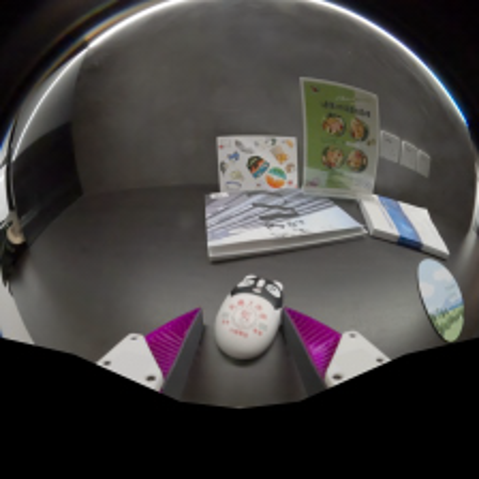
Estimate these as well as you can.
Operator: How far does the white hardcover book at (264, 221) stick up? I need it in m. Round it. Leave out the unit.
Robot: 0.03
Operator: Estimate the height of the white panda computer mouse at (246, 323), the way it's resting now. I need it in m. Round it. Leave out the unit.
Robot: 0.04
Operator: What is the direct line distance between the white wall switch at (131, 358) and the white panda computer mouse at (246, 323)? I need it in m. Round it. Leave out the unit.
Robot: 0.11
